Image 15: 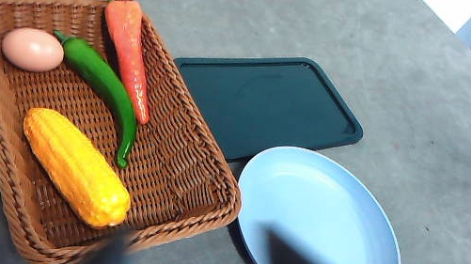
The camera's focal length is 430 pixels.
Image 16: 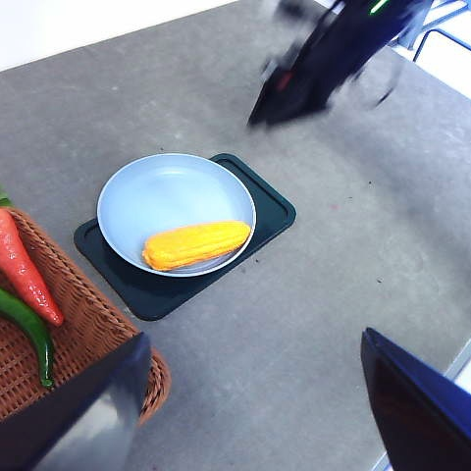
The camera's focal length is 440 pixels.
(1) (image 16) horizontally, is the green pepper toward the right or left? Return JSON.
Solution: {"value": "left"}
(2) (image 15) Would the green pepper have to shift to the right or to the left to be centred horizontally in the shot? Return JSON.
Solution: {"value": "right"}
